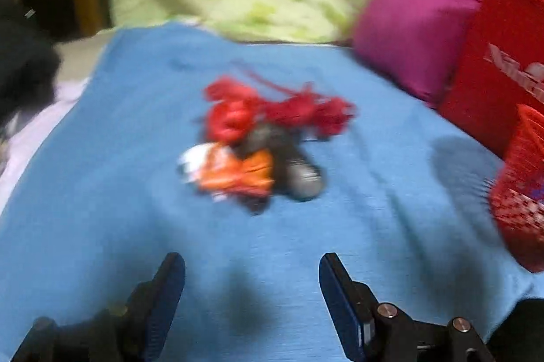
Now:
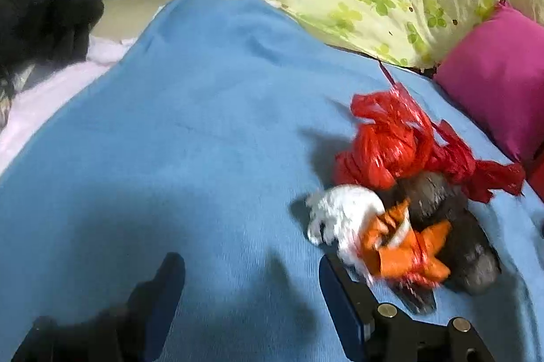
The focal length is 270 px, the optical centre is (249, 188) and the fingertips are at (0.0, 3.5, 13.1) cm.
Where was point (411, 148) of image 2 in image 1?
[243, 109]
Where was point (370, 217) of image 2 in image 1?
[206, 157]
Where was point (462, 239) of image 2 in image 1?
[283, 158]
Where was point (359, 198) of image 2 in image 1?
[203, 149]
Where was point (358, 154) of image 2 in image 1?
[211, 123]
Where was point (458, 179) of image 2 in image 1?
[295, 121]
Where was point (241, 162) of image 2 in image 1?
[150, 148]
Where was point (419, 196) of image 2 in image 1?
[251, 139]
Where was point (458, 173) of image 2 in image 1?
[290, 117]
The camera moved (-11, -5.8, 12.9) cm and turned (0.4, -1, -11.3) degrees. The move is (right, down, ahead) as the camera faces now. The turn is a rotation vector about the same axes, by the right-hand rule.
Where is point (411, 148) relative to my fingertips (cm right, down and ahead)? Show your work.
Same point in image 1: (243, 109)
Lens distortion: too large to triangulate
Estimated depth ≈ 18.2 cm
Right of the camera ≈ 12.7 cm
Down from the camera ≈ -3.1 cm
From the fingertips = (right, down, depth) − fingertips = (12.7, -3.1, 18.2) − (0.0, 3.5, 13.1) = (12.7, -6.6, 5.1) cm
Between the fingers? no
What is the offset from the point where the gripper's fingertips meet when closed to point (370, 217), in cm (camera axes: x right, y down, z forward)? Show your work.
Same point in image 1: (206, 157)
Lens distortion: small
With the camera's turn undone = (206, 157) rotated by (-0.4, 1, 11.3) degrees = (218, 152)
Disparity in x = 218 − 370 = -152 px
Pixels from centre = 218 − 249 = -31 px
Depth = (focal length × move right − pixels from centre × move ahead) / disparity = (270 × (-11) − (-31) × 12.9) / (-152) = (-2970 − (-399.9)) / (-152) = -2570.1 / (-152) = 16.9 cm
Right of the camera ≈ 8.1 cm
Down from the camera ≈ 2.0 cm
From the fingertips = (right, down, depth) − fingertips = (8.1, 2.0, 16.9) − (0.0, 3.5, 13.1) = (8.1, -1.5, 3.8) cm
Between the fingers? no
